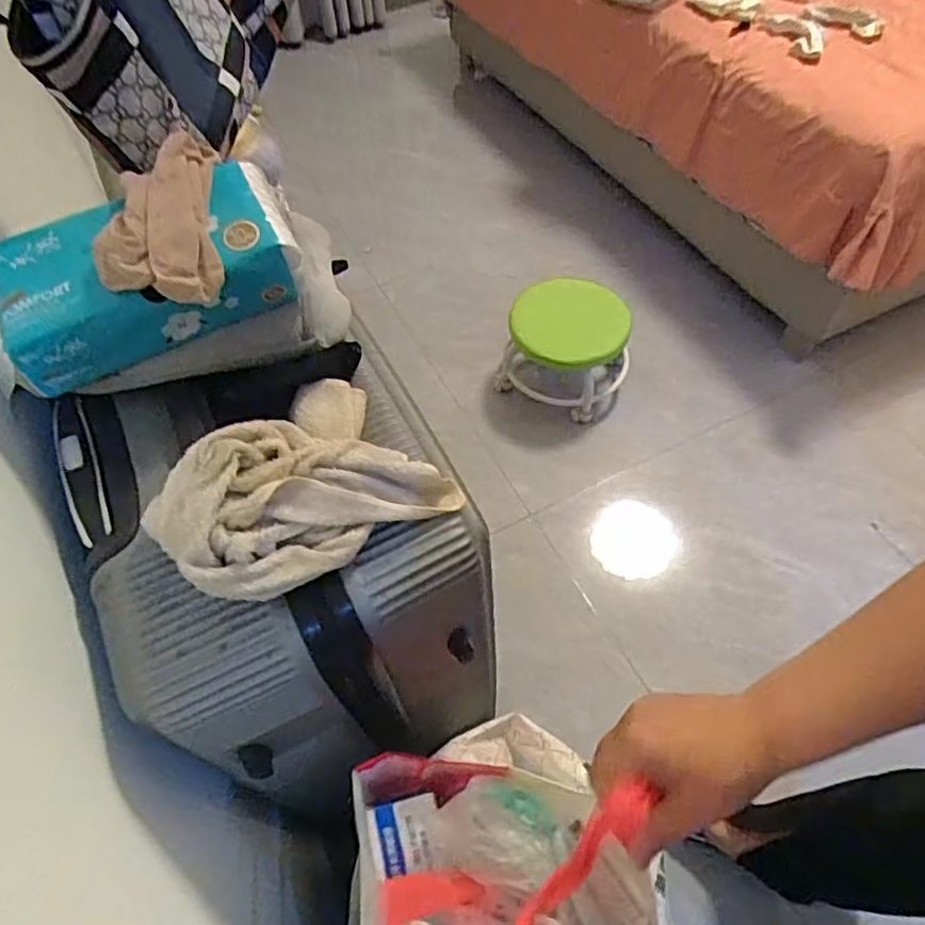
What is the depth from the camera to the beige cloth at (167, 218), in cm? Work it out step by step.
Opposite edges: (178, 130), (178, 303)
Physical size parallel to the image plane ~ 12.8 cm
Size in pixels = 303 - 130 = 173 px
Focal length ~ 640 px
Depth = focal length * physical size / size in pixels = 640 * 12.8 / 173 = 47.4 cm
